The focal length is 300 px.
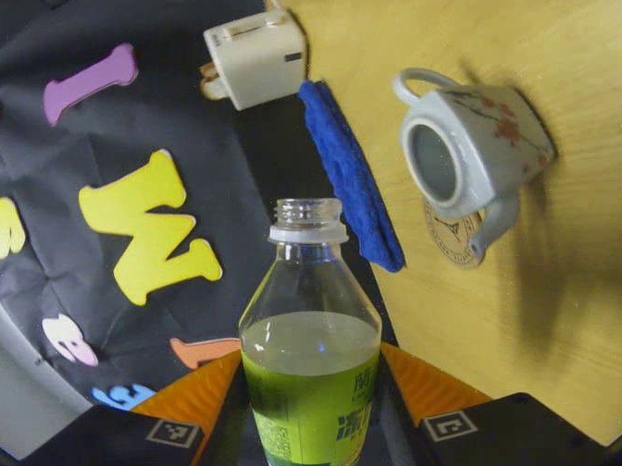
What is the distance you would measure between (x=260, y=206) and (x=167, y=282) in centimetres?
30.6

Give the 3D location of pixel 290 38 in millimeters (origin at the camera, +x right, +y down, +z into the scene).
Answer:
(-30, -332, 355)

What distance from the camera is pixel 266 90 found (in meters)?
0.480

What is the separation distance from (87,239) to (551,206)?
856 mm

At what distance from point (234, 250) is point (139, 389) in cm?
62.6

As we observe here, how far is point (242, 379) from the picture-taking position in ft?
0.359

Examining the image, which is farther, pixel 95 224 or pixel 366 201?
pixel 95 224

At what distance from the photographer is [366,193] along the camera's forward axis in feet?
1.321

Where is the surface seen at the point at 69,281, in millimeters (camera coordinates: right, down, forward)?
(-677, 161, 620)

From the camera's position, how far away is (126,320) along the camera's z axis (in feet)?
2.152

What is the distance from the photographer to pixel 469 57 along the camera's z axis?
0.129 meters

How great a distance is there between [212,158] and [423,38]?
53.3 centimetres

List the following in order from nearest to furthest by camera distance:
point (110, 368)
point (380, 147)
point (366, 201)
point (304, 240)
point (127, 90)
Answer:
point (304, 240)
point (380, 147)
point (366, 201)
point (127, 90)
point (110, 368)

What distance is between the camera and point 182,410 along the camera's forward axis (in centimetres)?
7.4

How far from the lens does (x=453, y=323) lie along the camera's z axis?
0.351 metres

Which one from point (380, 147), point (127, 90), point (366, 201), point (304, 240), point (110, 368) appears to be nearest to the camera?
point (304, 240)

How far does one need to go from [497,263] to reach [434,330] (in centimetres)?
27.0

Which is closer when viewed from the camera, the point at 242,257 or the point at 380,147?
the point at 380,147

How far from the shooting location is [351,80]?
310 mm

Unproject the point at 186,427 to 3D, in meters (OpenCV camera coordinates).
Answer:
(-0.035, 0.064, 0.062)

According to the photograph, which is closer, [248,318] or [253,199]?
[248,318]

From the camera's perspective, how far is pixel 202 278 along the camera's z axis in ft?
2.122

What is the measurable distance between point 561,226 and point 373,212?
11.42 inches
